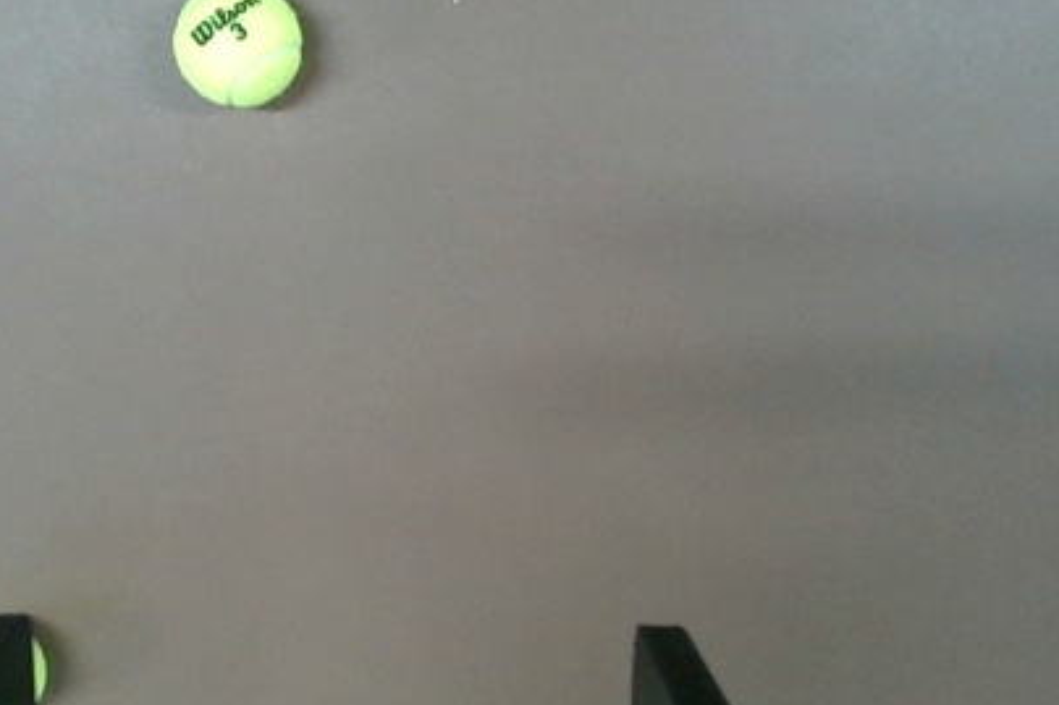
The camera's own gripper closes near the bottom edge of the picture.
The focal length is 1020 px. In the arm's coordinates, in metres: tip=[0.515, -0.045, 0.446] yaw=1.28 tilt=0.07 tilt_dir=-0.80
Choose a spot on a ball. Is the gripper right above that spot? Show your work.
Ball: pixel (237, 30)
Where the gripper would land: (407, 288)
Offset right in the image ~ -0.084 m
Offset up in the image ~ 0.146 m
Image right, in the arm's axes = (cos(yaw), sin(yaw)) = (cos(1.28), sin(1.28)) = (0.287, 0.958)
Image up, in the arm's axes = (-sin(yaw), cos(yaw)) = (-0.958, 0.287)
Move = offset right * image right + offset up * image up = -0.084 * (0.287, 0.958) + 0.146 * (-0.958, 0.287) = (-0.164, -0.039) m
Target = tip + move = (0.515, -0.045) + (-0.164, -0.039) = (0.351, -0.084) m
Distance to move = sqrt((-0.164)**2 + (-0.039)**2) = 0.169 m
Lined up (within 0.02 m)? 0.169 >= 0.02, so no
